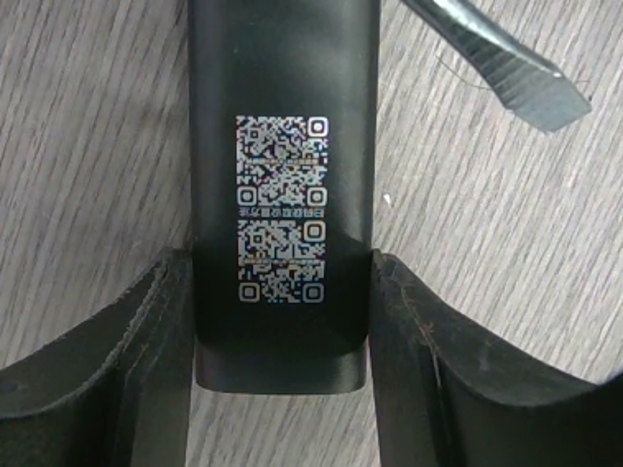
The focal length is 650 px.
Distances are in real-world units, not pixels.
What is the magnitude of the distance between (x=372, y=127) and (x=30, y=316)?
0.299 ft

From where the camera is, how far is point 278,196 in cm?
13.3

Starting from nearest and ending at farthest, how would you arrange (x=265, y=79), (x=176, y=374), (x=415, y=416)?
1. (x=415, y=416)
2. (x=176, y=374)
3. (x=265, y=79)

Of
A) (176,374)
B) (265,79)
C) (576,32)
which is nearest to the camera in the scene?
(176,374)

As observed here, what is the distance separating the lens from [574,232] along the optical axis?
16.2 cm

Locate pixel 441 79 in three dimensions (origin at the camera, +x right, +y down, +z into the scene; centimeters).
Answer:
(3.0, -3.6, 14.8)

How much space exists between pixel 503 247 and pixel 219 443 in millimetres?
86

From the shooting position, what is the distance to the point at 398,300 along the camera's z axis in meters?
0.110

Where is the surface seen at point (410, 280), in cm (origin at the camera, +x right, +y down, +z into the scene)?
(1.8, 0.8, 12.1)

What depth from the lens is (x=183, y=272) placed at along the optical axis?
4.93 inches

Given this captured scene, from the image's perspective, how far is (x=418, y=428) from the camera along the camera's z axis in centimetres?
8.3

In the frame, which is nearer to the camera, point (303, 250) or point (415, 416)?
point (415, 416)

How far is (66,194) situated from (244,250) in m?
0.045

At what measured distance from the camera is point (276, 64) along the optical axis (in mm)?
126

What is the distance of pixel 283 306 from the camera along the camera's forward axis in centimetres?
13.8

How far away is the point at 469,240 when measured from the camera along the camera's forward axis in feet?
0.523

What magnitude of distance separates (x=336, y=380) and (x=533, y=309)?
57mm

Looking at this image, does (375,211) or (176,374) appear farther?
(375,211)

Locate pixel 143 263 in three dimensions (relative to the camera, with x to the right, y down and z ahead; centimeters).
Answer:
(-3.9, 0.7, 15.2)

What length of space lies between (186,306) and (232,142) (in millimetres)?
34

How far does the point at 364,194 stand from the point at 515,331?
0.061m

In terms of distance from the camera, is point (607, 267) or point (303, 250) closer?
point (303, 250)

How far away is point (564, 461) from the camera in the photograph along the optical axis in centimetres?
4.8
